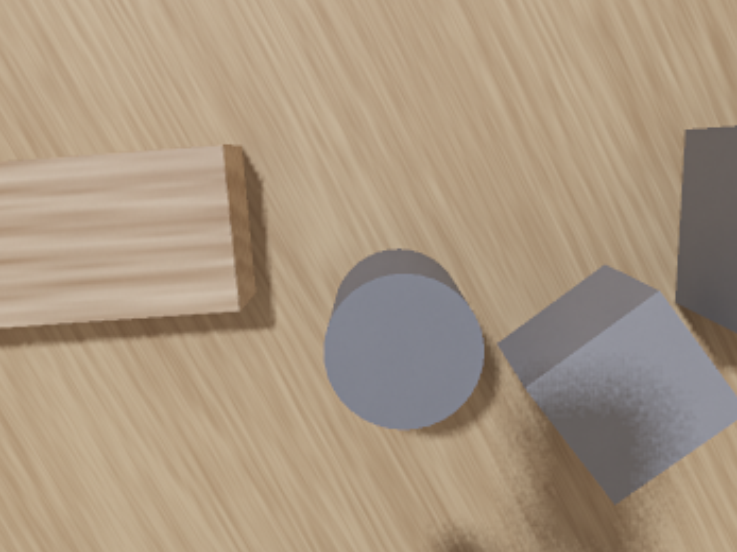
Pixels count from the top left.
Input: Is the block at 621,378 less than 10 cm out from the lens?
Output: No.
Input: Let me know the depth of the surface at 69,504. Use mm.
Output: 235 mm, roughly.
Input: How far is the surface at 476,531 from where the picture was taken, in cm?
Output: Its depth is about 23.6 cm.
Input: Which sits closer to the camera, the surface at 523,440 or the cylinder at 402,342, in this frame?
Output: Going with the cylinder at 402,342.
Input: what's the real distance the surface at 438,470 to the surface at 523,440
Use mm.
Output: It's about 28 mm.
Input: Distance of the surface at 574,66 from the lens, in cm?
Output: I'd estimate 21.2 cm.
